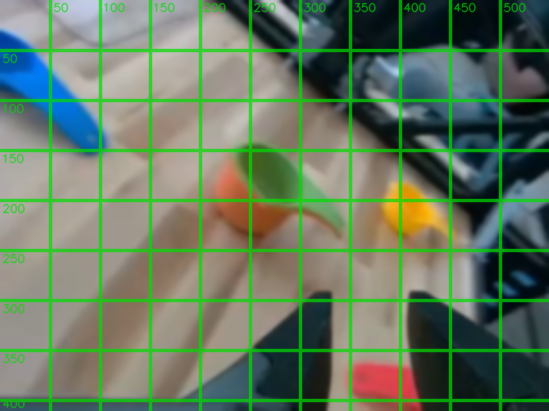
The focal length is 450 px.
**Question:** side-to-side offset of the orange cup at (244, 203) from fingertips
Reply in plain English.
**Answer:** Roughly 9.6 centimeters left.

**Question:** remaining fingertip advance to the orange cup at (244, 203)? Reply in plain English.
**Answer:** About 30.9 centimeters, forward only.

